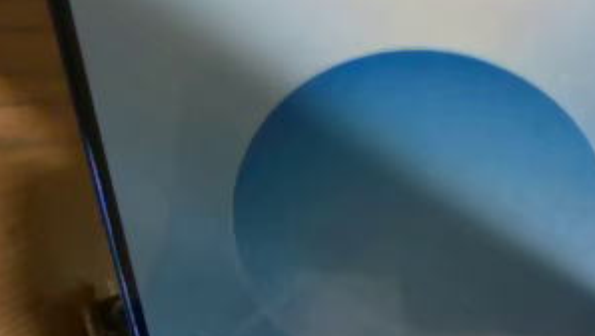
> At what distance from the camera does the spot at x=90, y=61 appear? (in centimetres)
roughly 7.9 centimetres
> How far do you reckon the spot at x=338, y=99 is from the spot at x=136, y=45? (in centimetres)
roughly 2.3 centimetres
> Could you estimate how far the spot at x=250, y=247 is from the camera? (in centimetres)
roughly 8.3 centimetres
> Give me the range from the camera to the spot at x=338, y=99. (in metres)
roughly 0.073 metres
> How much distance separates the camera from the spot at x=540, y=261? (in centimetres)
roughly 7.4 centimetres
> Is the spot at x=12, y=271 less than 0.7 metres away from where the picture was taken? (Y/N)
Y
